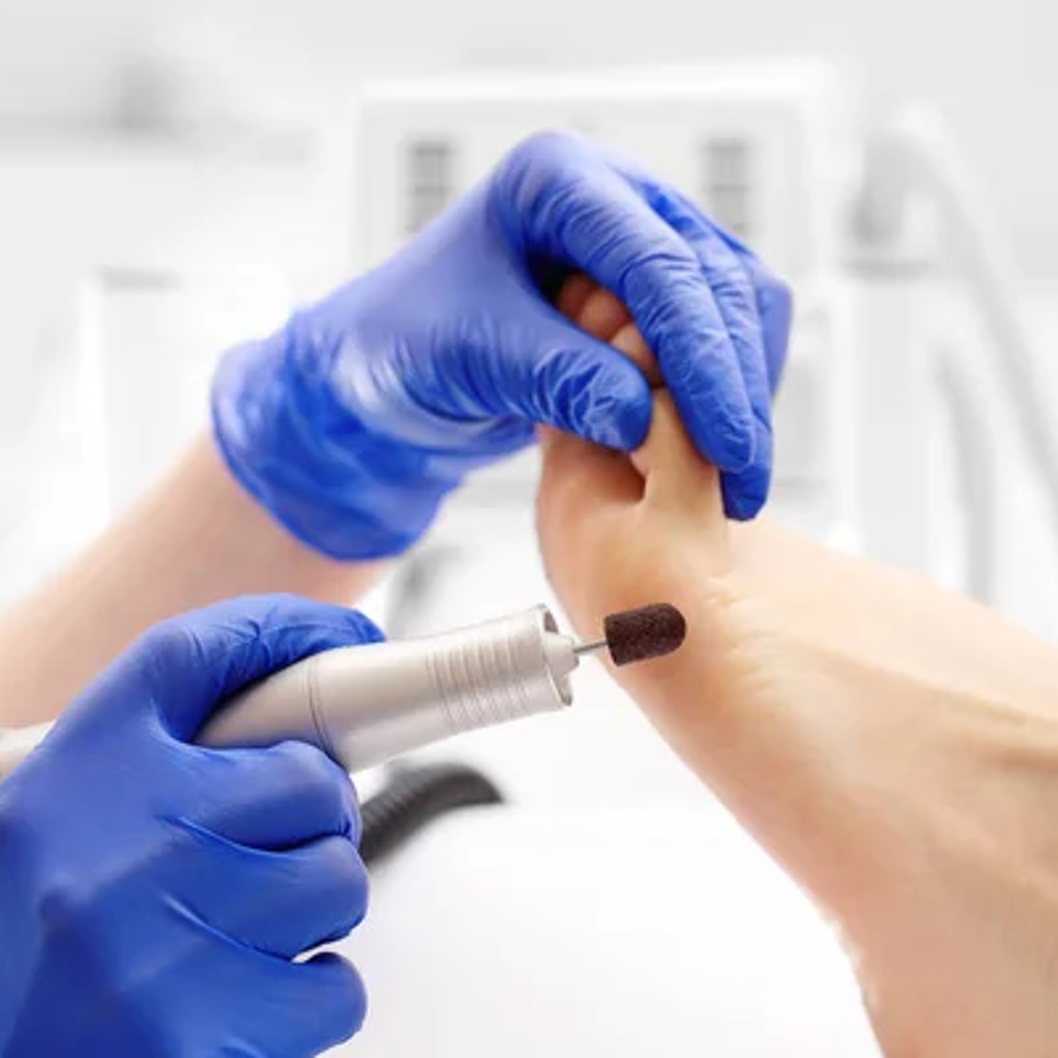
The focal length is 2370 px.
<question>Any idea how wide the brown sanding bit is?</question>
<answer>Around 0.4 in.</answer>
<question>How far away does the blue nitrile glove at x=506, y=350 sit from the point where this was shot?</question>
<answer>Around 23.3 in.</answer>
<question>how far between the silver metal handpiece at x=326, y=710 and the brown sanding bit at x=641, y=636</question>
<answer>Around 2.6 in.</answer>
